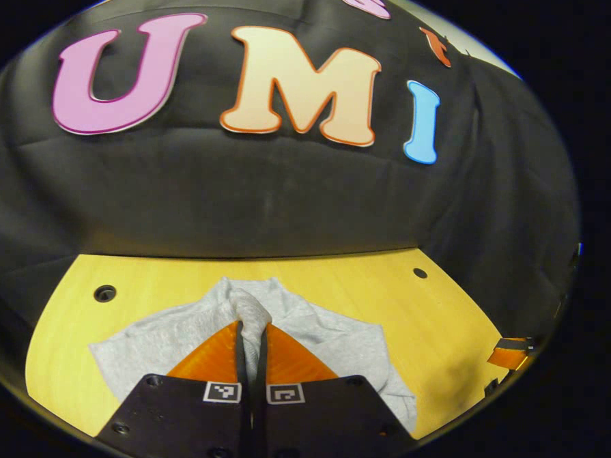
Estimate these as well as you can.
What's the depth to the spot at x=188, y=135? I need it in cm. I'd say 29.4 cm.
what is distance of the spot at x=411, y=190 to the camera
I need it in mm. 565 mm, roughly.
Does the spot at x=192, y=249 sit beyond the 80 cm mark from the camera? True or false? false
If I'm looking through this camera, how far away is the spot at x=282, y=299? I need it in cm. Estimated at 39.0 cm.
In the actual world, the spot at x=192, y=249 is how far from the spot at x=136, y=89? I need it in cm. Just about 38.9 cm.
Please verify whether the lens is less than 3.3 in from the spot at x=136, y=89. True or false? false
